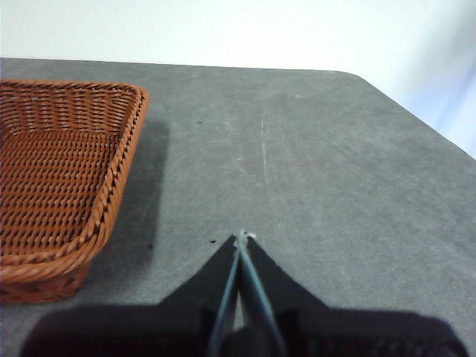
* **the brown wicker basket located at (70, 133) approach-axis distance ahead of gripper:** 0.269 m
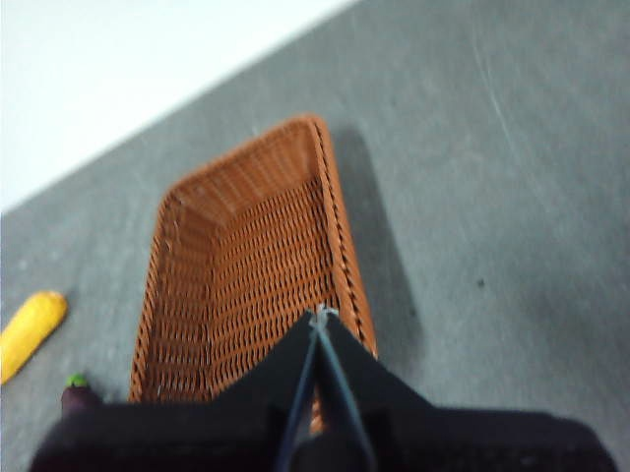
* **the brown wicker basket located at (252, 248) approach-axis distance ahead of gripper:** 0.279 m
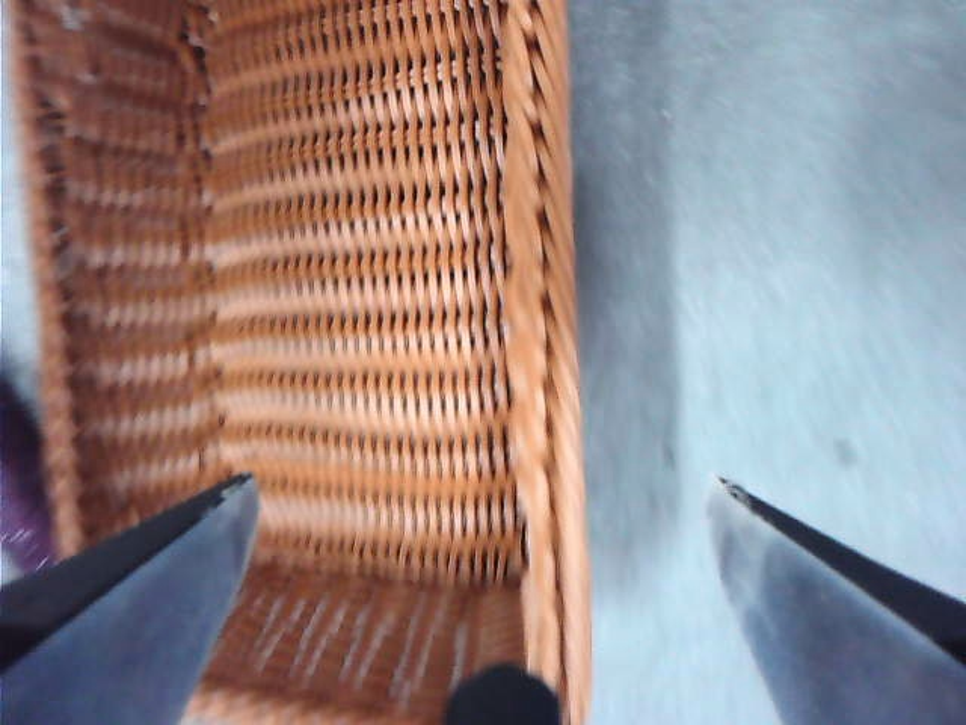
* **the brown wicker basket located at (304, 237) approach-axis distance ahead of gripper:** 0.135 m
